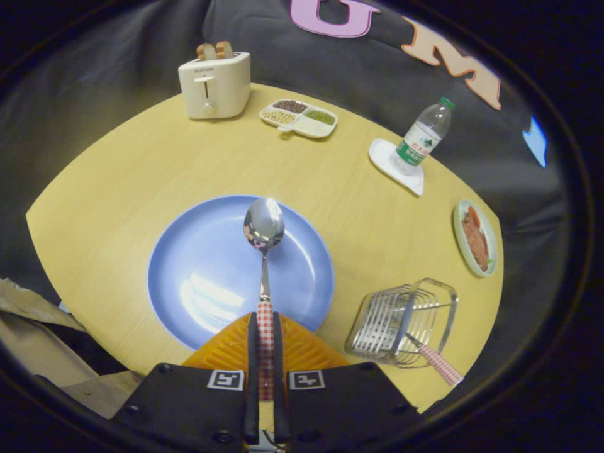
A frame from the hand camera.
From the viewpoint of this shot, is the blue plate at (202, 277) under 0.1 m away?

No.

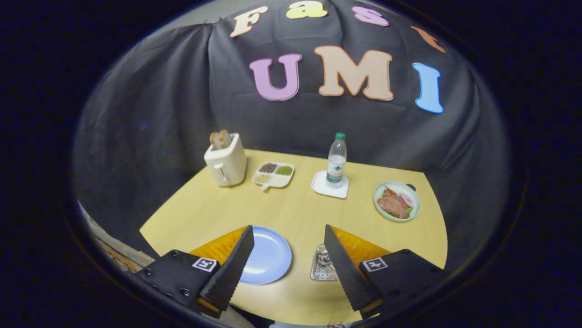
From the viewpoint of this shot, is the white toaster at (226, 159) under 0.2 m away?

No.

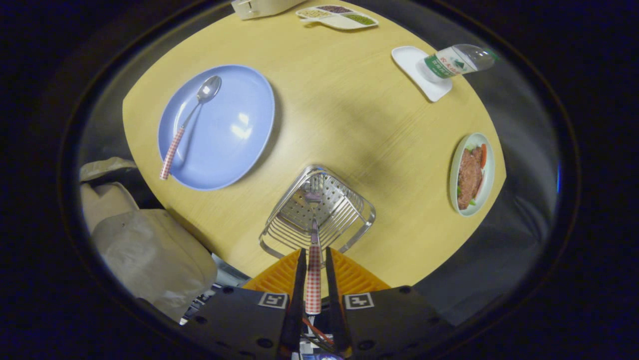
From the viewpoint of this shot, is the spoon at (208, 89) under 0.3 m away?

Yes.

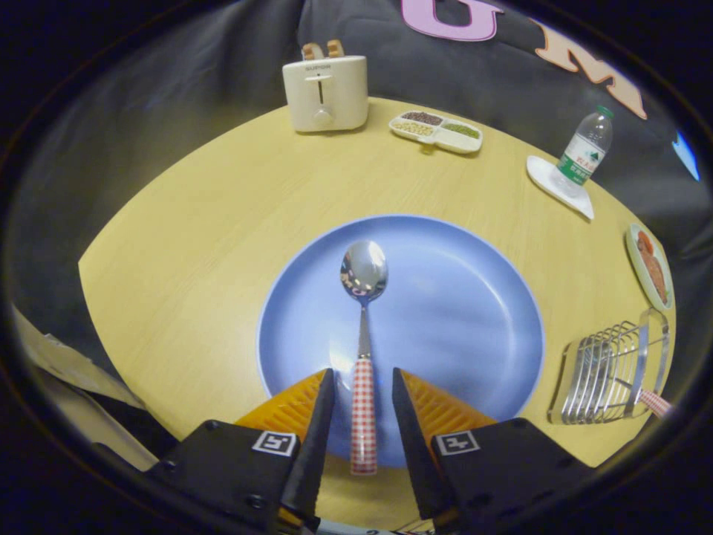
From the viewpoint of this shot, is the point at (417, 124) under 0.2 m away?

No.

